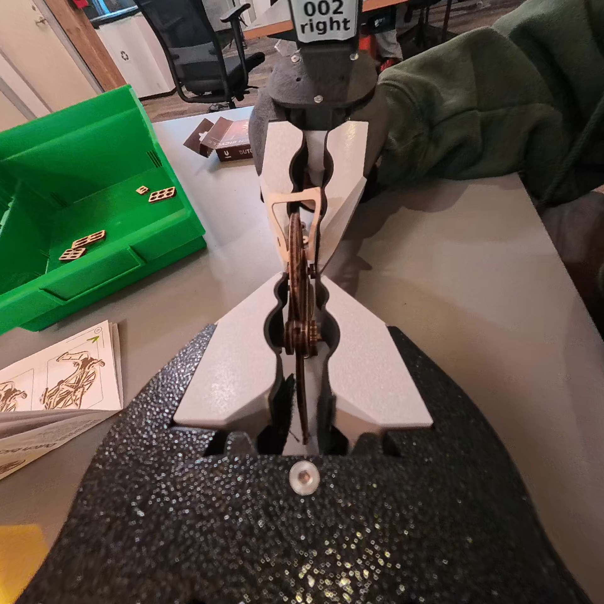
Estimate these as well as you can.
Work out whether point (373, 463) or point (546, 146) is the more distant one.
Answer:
point (546, 146)
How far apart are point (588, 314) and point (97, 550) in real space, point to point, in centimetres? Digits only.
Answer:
25.0
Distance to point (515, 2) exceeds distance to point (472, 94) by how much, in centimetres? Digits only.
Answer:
251.2
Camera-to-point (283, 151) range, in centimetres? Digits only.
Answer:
16.2
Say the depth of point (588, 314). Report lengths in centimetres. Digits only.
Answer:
16.2
